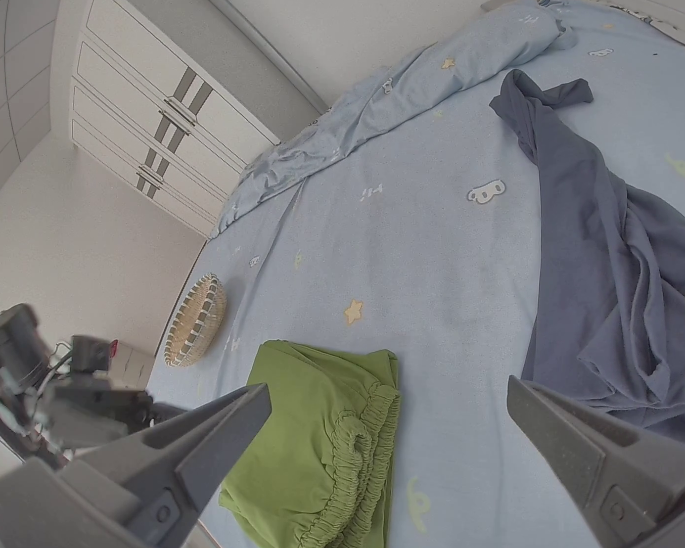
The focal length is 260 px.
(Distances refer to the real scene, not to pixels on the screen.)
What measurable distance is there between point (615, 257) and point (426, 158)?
1.165 feet

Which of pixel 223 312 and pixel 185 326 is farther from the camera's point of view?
pixel 185 326

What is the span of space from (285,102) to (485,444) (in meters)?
1.75

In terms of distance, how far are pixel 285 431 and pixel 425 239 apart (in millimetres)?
304

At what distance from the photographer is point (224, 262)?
921mm

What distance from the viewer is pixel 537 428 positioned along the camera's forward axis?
57 millimetres

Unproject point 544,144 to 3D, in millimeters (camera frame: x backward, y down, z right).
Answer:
(-214, -148, 226)

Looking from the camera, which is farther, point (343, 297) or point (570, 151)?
point (343, 297)

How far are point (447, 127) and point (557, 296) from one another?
39.2 centimetres

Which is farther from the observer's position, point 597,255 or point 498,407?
point 498,407

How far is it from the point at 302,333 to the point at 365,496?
9.86 inches

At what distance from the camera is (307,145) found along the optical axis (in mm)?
755

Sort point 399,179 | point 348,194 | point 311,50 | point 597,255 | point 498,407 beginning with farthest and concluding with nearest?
point 311,50 → point 348,194 → point 399,179 → point 498,407 → point 597,255

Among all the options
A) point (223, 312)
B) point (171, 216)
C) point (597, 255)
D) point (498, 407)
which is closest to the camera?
point (597, 255)

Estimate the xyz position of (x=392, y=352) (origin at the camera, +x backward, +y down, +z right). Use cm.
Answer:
(-27.7, 8.8, 5.5)

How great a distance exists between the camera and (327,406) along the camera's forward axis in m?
0.26

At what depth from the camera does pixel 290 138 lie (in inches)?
53.38

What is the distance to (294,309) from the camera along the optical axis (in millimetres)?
452

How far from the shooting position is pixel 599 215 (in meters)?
0.14

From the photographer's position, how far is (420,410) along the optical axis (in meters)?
0.22

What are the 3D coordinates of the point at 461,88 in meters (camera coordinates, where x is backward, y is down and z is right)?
(-0.450, -0.417, 0.254)

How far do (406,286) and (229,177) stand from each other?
1.74 metres

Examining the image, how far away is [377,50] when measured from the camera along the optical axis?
116.2 centimetres
